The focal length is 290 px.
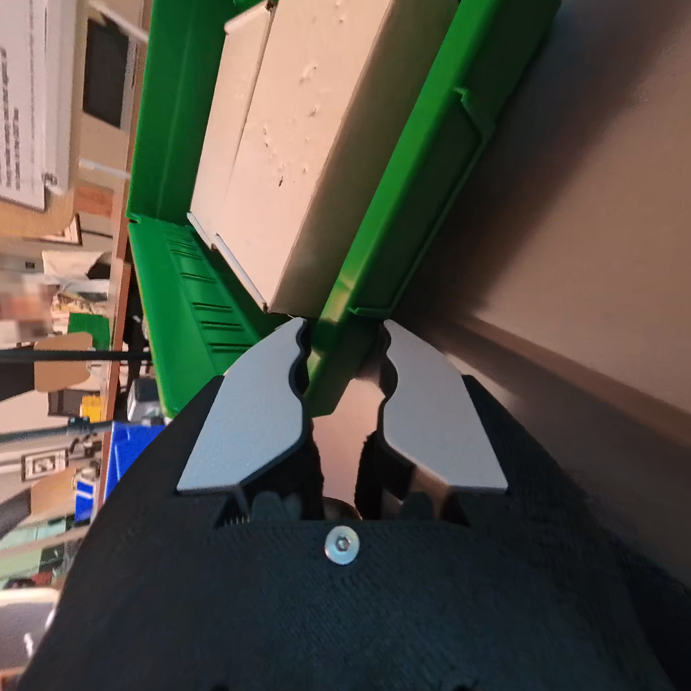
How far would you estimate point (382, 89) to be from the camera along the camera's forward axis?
4.62 inches

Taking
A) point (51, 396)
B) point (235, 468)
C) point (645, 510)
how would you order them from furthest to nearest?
point (51, 396)
point (645, 510)
point (235, 468)

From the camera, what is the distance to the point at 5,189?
0.975 ft

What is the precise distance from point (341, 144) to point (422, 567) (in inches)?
5.73

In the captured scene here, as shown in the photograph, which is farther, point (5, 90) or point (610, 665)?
point (5, 90)

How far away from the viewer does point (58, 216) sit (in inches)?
12.68

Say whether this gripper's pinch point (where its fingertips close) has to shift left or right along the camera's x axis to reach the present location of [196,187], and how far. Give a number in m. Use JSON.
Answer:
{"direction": "left", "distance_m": 0.133}

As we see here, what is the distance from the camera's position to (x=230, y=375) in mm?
93

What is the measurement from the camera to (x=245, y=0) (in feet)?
0.728

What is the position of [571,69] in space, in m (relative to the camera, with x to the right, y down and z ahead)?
(0.084, -0.103, 0.108)

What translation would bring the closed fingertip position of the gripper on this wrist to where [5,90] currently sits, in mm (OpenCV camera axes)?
(-311, -224, 122)

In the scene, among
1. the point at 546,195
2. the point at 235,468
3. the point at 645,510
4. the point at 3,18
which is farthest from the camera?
the point at 3,18

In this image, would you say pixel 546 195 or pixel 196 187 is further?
pixel 196 187

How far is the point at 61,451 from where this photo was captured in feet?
9.180

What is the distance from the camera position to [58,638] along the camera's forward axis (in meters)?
0.043

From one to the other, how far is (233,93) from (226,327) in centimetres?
17.1

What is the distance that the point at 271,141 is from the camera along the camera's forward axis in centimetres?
16.2

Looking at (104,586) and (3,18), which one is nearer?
(104,586)

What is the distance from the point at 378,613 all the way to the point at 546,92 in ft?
0.565

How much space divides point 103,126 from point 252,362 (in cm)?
402.0

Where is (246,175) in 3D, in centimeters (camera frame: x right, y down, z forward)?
(-6.3, -10.8, 18.4)

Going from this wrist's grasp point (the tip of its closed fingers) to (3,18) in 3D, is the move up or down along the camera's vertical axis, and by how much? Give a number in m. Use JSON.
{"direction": "up", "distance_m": 0.268}

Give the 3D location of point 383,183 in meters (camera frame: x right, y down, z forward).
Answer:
(0.014, -0.058, 0.103)

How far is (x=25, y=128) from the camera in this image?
0.281m

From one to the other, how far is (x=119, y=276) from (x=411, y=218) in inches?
71.98

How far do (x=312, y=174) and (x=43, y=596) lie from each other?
39.22 inches

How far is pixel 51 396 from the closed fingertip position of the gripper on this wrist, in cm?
405.0
